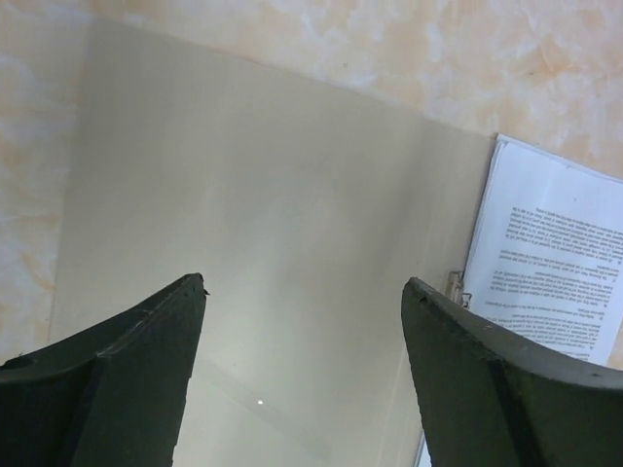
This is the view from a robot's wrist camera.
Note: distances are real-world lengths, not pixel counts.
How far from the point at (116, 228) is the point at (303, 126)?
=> About 12.2 cm, straight-line.
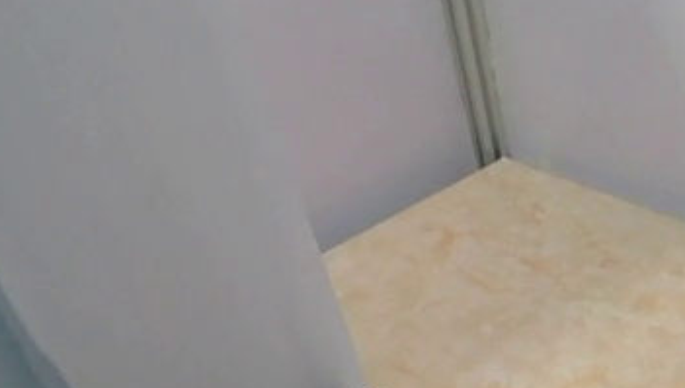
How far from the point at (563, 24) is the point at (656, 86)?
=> About 12.3 cm, straight-line.
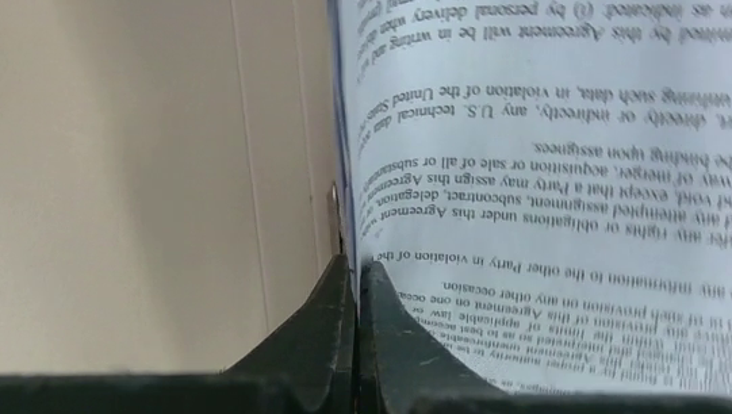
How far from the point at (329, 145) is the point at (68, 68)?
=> About 8.9 cm, straight-line.
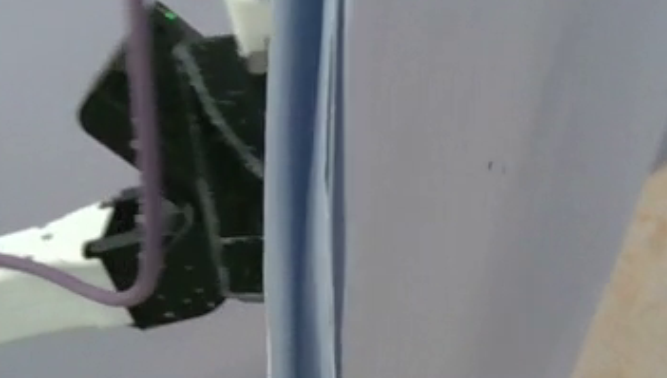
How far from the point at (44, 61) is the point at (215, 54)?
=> About 47.2 cm, straight-line.
